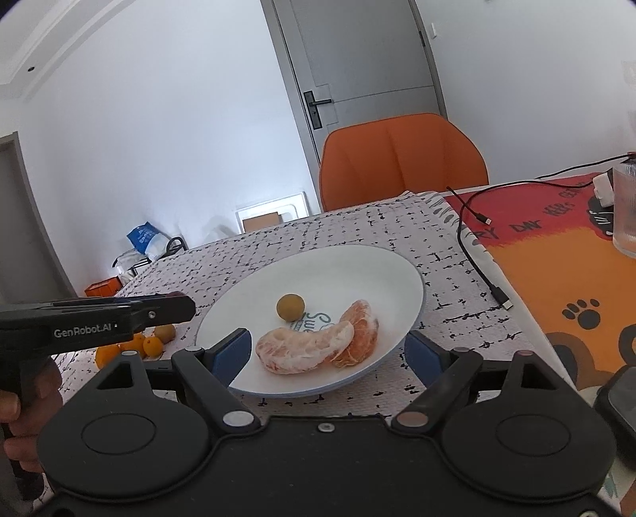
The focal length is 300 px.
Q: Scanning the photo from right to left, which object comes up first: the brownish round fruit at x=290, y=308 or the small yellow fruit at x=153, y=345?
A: The brownish round fruit.
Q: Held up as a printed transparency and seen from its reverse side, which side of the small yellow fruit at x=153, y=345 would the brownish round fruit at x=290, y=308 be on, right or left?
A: Left.
